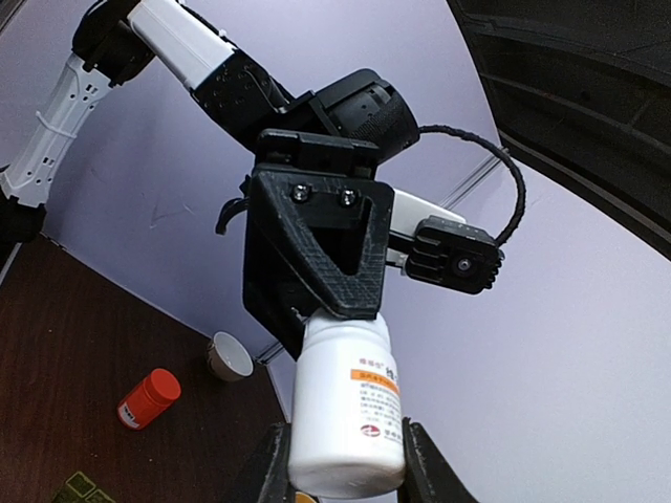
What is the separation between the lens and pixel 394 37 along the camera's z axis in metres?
0.642

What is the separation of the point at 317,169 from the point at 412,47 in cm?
65.7

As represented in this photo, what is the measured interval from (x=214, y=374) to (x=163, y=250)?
29.1cm

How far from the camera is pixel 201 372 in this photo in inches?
27.17

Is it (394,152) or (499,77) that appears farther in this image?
(499,77)

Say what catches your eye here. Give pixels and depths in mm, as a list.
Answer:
- containers (80, 488): 256 mm

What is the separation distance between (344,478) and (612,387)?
0.714 metres

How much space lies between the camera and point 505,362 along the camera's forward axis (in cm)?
66.8

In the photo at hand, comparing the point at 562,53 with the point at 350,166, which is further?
the point at 562,53

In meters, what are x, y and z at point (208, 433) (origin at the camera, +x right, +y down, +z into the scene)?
(-0.243, 0.338, 0.563)

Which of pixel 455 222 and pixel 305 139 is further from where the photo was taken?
pixel 455 222

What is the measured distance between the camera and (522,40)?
2.262 metres

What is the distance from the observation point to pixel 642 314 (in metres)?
0.541

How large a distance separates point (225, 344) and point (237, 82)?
644 millimetres

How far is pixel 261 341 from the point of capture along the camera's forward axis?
98.3 centimetres

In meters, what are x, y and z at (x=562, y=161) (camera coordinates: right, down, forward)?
(1.850, -0.726, 2.519)

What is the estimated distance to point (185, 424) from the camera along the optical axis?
531 millimetres

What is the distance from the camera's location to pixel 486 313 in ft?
2.460
